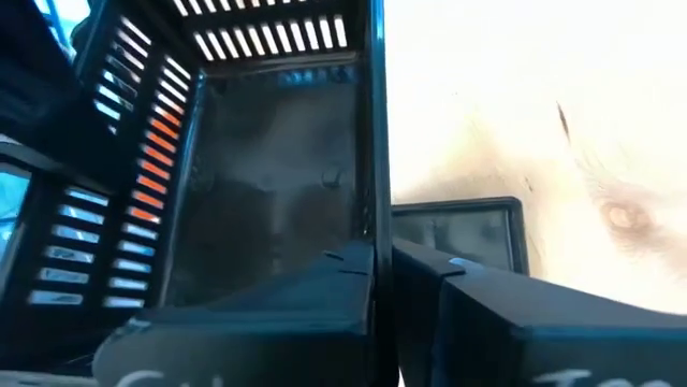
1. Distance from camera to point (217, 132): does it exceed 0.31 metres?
no
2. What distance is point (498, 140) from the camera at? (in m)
0.275 metres
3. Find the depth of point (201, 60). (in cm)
21.7 centimetres
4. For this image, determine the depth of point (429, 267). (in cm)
6.8 centimetres
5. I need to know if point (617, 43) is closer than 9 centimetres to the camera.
no
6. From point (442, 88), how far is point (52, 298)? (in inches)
11.3 inches
